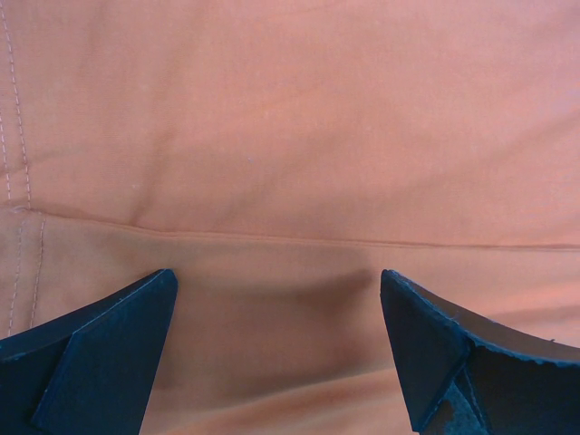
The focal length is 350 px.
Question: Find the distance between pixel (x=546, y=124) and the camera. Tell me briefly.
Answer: The range from the camera to pixel (x=546, y=124) is 18.3 cm.

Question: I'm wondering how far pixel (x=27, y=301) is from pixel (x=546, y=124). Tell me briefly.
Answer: Pixel (x=546, y=124) and pixel (x=27, y=301) sit about 25.6 cm from each other.

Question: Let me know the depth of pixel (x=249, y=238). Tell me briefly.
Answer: By my estimate, pixel (x=249, y=238) is 15.6 cm from the camera.

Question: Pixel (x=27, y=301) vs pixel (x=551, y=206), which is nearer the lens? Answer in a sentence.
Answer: Comparing pixel (x=27, y=301) with pixel (x=551, y=206), the nearer to the camera is pixel (x=27, y=301).

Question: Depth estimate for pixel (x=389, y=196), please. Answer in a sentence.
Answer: Seen from the camera, pixel (x=389, y=196) lies at a depth of 16.8 cm.

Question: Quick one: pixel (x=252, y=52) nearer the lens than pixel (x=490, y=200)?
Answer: Yes.

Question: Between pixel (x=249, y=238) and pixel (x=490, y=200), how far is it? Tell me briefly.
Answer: Straight-line distance, pixel (x=490, y=200) to pixel (x=249, y=238): 12.4 cm.

